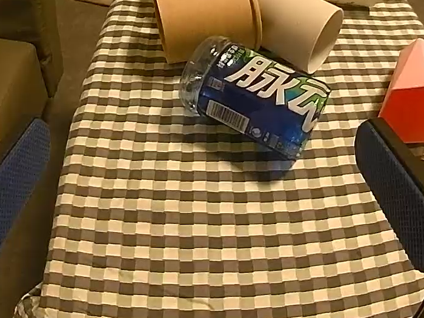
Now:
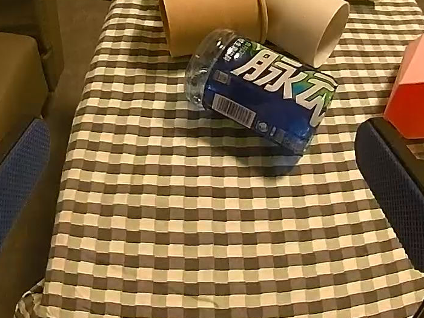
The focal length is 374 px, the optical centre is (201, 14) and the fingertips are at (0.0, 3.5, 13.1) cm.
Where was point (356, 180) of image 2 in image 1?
[350, 185]
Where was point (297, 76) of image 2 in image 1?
[289, 82]
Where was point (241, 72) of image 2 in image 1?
[234, 79]
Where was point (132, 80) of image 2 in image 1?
[128, 86]
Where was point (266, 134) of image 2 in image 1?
[260, 140]
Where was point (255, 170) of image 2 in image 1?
[249, 175]
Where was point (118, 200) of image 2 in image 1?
[114, 204]
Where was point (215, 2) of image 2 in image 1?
[210, 10]
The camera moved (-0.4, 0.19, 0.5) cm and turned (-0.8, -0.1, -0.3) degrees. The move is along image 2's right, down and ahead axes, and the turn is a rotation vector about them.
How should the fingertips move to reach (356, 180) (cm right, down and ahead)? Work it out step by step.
Same point in image 1: (350, 185)
Lens distortion: too large to triangulate
Depth ≈ 25.2 cm
Right of the camera ≈ 12.1 cm
Down from the camera ≈ 13.0 cm
From the fingertips = (right, down, depth) - fingertips = (12.1, 13.0, 25.2) - (0.0, 3.5, 13.1) = (12.1, 9.5, 12.1) cm
Between the fingers? no
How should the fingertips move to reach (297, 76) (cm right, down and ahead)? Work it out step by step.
Same point in image 1: (289, 82)
Lens distortion: small
With the camera's turn undone = (289, 82) rotated by (0.8, 0.1, 0.3) degrees = (289, 77)
Parallax in x = 289 - 297 = -8 px, too small to triangulate
Depth ≈ 25.7 cm
Right of the camera ≈ 6.8 cm
Down from the camera ≈ 4.4 cm
From the fingertips = (right, down, depth) - fingertips = (6.8, 4.4, 25.7) - (0.0, 3.5, 13.1) = (6.8, 0.9, 12.6) cm
Between the fingers? no
